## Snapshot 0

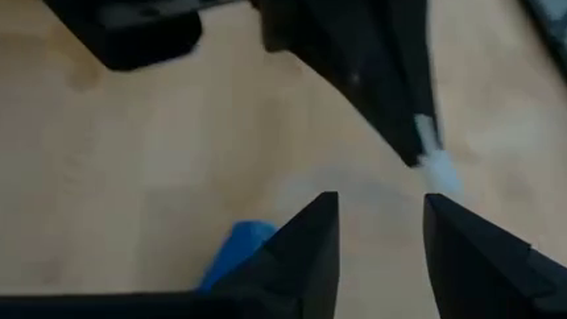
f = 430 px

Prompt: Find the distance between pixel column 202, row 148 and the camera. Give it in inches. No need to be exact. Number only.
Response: 14

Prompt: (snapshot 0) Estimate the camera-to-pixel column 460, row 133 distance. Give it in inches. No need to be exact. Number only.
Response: 16

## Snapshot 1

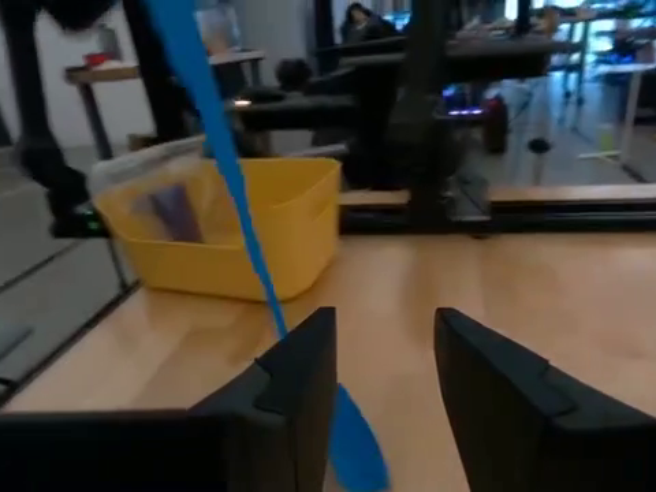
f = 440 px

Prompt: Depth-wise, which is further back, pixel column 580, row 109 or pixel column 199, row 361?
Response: pixel column 580, row 109

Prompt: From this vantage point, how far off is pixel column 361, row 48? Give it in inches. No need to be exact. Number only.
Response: 40

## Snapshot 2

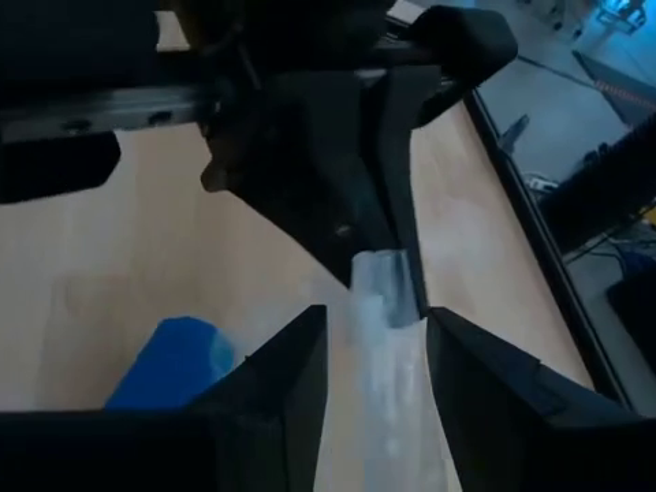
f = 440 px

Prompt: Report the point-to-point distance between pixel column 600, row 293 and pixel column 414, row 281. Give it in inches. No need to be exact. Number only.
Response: 87

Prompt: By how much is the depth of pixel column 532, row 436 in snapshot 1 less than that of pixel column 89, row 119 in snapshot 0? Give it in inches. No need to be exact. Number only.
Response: 11

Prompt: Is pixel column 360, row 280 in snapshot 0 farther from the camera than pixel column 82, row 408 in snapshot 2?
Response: Yes

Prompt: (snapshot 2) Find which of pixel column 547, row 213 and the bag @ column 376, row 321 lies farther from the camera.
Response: pixel column 547, row 213

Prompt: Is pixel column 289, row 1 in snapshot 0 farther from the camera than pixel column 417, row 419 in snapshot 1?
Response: No

